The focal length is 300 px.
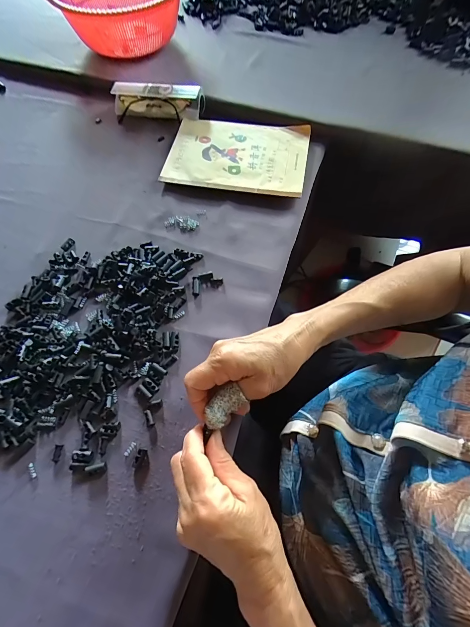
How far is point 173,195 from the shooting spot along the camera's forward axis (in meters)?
0.45

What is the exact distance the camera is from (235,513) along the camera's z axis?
219mm

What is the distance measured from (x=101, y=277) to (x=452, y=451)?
38.7 cm

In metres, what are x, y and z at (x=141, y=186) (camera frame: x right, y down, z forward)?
(-0.141, -0.192, 0.456)

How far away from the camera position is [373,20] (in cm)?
64.0

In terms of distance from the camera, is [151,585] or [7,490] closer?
[151,585]

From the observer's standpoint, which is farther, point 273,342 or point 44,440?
point 44,440

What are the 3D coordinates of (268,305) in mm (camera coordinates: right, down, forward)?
(40, -10, 365)

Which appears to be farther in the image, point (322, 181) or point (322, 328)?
point (322, 181)

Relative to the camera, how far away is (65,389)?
31.9 centimetres

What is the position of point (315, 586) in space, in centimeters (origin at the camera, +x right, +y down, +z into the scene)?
(7.2, 24.4, 26.9)

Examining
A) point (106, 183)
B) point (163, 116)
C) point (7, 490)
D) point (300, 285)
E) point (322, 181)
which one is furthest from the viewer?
point (300, 285)

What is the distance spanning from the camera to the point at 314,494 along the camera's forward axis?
26.8 cm

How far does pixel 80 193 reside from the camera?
1.472ft

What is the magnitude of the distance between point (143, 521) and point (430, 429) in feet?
0.84

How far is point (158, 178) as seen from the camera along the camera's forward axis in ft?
1.49

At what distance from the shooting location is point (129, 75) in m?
0.59

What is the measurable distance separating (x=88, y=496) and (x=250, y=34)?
823 millimetres

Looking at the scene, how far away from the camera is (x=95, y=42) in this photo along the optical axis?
1.845 ft

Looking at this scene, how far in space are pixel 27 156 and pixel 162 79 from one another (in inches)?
11.93

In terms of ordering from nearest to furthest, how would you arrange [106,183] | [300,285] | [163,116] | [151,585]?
1. [151,585]
2. [106,183]
3. [163,116]
4. [300,285]

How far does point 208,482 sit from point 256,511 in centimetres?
4.4

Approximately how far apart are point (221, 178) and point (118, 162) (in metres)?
0.17
